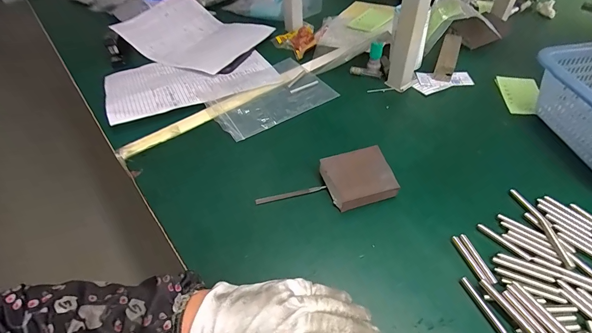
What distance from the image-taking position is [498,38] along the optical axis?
0.65 meters

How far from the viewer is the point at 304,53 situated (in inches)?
25.30

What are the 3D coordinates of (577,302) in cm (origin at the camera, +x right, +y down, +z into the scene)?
(27.6, 13.3, 30.0)

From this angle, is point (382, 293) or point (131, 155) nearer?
point (382, 293)

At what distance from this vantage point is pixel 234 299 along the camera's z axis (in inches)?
11.28

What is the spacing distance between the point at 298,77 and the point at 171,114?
9.23 inches

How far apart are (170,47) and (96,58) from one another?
1.397ft

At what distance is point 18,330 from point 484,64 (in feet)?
2.56

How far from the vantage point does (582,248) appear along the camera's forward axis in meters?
0.34

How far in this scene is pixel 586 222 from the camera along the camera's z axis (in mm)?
359

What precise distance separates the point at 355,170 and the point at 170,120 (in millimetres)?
315

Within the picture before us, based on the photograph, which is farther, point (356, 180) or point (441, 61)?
point (441, 61)

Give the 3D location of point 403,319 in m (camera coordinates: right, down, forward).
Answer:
(0.105, 0.150, 0.304)

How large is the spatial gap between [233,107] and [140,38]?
0.33m

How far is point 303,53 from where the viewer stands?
2.104 feet

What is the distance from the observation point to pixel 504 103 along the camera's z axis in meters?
0.52

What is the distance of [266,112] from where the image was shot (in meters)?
0.51

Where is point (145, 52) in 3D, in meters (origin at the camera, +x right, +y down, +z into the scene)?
(-0.325, -0.247, 0.692)

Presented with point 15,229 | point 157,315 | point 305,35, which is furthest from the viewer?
point 15,229

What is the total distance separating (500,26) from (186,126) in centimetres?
64.5

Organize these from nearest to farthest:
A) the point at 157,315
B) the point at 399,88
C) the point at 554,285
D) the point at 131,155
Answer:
the point at 157,315
the point at 554,285
the point at 131,155
the point at 399,88

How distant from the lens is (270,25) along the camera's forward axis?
2.424ft
